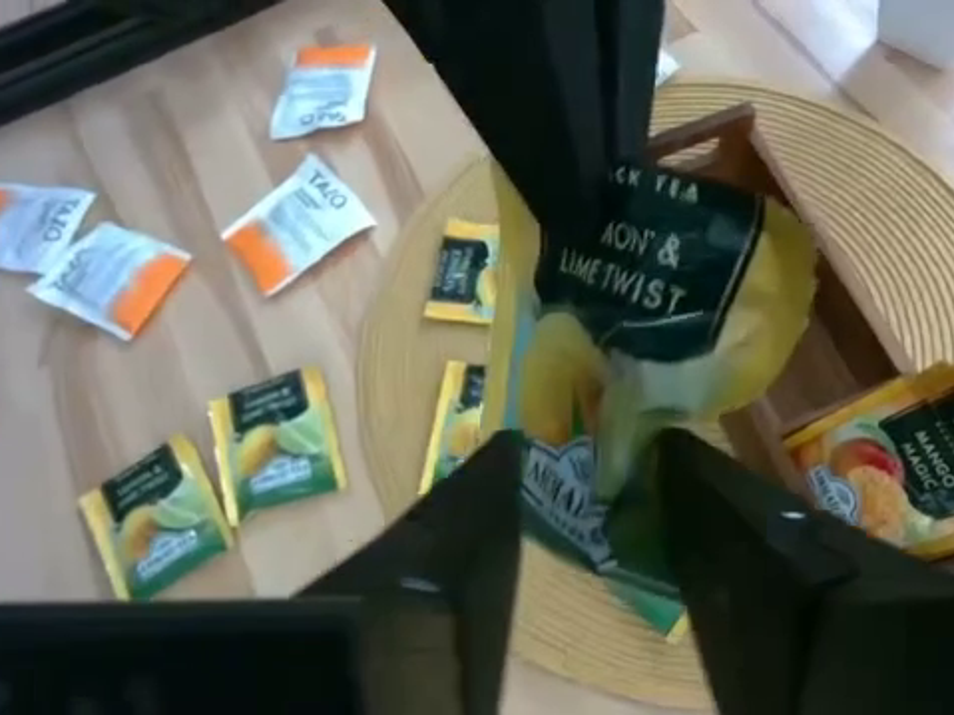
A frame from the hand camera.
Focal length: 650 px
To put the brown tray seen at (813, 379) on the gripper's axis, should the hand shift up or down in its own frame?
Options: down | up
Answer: down
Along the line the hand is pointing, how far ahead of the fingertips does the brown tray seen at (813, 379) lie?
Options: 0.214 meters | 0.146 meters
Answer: 0.214 meters
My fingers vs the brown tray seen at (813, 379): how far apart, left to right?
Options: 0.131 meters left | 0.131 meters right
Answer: 0.131 meters right
